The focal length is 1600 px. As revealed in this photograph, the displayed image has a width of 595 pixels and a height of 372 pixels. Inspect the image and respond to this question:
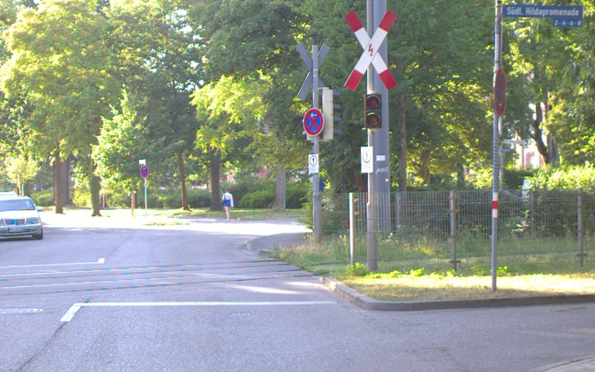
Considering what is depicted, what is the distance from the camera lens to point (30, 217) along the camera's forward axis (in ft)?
168

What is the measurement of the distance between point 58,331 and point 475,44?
2440cm

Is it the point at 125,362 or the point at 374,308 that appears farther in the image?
the point at 374,308

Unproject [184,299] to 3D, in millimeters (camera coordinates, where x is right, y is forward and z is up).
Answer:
(-1545, 21660, -1533)

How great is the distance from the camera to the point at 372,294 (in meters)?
21.0

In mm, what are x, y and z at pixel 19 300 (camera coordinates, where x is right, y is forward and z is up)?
(-3765, 21508, -1545)

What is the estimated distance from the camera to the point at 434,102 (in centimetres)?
4419

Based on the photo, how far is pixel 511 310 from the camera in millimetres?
18718

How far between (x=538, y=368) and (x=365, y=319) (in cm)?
486

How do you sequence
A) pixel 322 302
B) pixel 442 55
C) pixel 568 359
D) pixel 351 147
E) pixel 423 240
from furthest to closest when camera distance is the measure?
1. pixel 351 147
2. pixel 442 55
3. pixel 423 240
4. pixel 322 302
5. pixel 568 359

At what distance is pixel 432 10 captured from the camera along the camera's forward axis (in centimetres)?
3920

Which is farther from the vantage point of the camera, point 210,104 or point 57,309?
point 210,104

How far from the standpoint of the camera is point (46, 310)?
64.2 feet

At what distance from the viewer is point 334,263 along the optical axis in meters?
28.6

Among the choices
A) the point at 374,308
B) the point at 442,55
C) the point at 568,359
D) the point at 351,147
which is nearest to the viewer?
the point at 568,359

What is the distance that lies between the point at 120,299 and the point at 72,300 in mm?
668

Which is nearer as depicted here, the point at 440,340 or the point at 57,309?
the point at 440,340

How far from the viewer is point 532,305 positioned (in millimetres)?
18703

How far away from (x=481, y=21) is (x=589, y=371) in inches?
1229

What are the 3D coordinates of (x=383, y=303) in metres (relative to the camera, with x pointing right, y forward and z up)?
(1.04, 19.35, -1.41)

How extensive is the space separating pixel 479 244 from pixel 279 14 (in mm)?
11404

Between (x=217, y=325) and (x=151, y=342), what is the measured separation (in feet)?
6.40

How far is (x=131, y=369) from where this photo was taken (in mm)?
13755
